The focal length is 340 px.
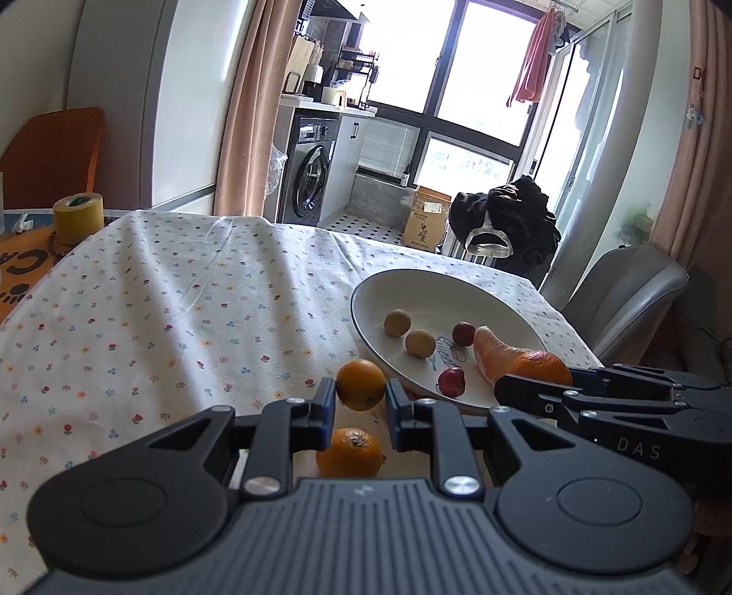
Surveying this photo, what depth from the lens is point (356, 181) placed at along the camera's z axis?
107.86 inches

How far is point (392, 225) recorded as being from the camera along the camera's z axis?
2824 millimetres

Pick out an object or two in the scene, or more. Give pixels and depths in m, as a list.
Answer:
- small orange (361, 383): 0.150 m
- floral tablecloth (182, 298): 0.301 m

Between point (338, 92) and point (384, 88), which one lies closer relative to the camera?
point (338, 92)

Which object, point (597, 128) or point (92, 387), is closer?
point (92, 387)

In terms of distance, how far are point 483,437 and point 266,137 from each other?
51.19 inches

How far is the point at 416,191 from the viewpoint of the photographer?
239.8 centimetres

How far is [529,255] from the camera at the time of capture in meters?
1.13

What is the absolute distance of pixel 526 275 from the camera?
4.025ft

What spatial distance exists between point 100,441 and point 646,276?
1.34m

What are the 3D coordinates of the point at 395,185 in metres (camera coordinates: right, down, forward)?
(0.273, -0.995, 2.698)

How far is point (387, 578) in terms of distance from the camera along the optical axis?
38 mm

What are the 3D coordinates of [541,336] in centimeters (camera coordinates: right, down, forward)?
(23.8, 4.2, 40.7)

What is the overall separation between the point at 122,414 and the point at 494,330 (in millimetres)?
363

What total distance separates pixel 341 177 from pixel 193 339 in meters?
2.36

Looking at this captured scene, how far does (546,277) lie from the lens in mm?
1281

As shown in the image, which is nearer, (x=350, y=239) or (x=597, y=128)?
(x=350, y=239)

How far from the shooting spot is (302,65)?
1384 millimetres
